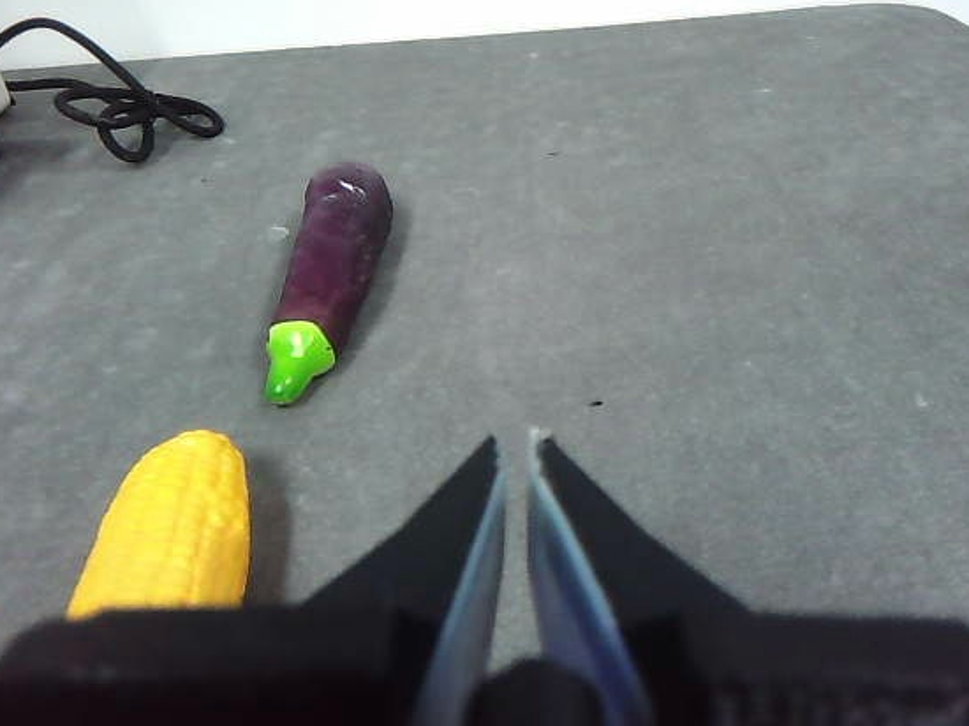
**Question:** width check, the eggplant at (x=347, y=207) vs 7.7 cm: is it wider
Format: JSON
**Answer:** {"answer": false}

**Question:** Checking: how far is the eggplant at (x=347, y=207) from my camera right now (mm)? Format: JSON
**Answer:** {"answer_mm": 381}

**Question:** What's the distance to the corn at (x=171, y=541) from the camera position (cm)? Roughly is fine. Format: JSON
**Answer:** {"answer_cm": 22}

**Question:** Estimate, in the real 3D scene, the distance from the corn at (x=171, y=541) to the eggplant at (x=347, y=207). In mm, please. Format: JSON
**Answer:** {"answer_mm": 198}

